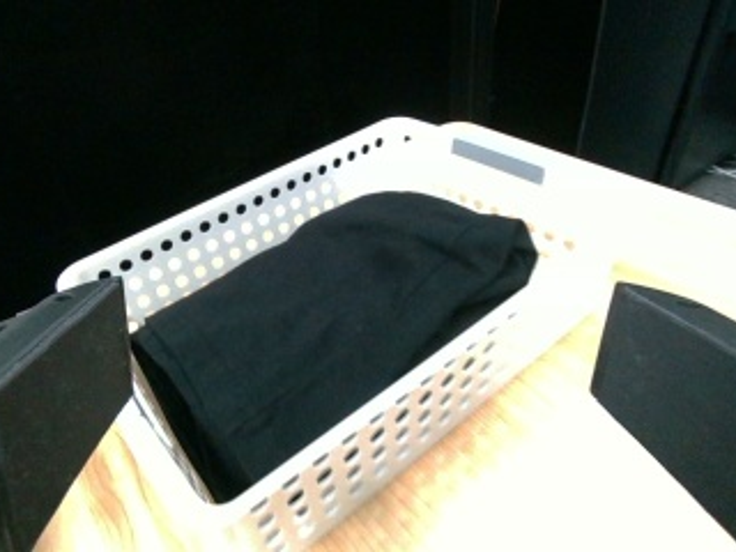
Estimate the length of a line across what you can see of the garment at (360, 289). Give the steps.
Physical span ≈ 20.8 cm
Edge pixels: (170, 421), (473, 212)
Apparent span = √((473 − 170)² + (421 − 212)²) = 368 px
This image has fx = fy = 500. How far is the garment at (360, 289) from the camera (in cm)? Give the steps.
Depth = focal length × physical span ÷ apparent span = 500 × 20.8 ÷ 368 = 28.3 cm
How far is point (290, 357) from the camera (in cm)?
27.5
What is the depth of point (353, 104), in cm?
128.3
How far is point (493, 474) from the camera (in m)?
0.257
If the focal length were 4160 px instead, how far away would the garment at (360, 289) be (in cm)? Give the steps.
Depth = focal length × physical span ÷ apparent span = 4160 × 20.8 ÷ 368 = 235.1 cm
